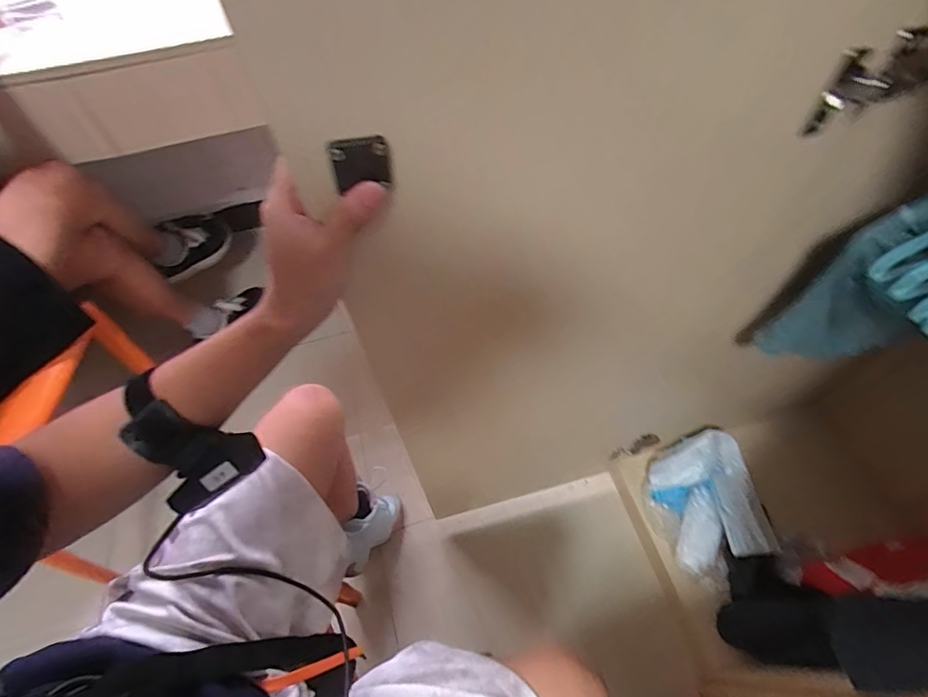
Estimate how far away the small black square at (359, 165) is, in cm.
28.4
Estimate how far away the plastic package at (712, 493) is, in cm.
90.9
